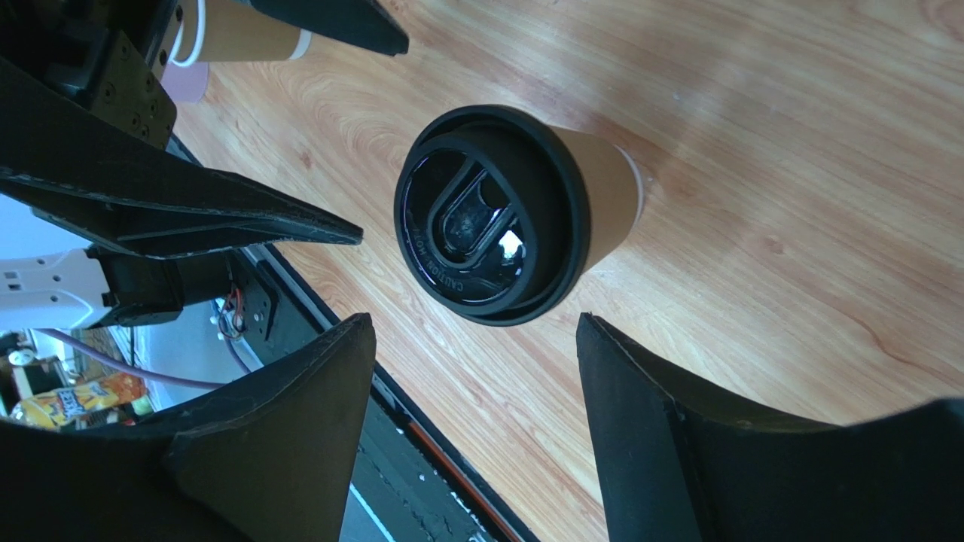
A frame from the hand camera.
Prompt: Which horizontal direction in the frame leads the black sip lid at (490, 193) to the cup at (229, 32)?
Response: left

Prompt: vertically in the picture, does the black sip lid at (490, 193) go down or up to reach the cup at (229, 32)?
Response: up

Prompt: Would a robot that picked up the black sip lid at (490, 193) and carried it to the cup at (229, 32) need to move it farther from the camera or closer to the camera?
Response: farther

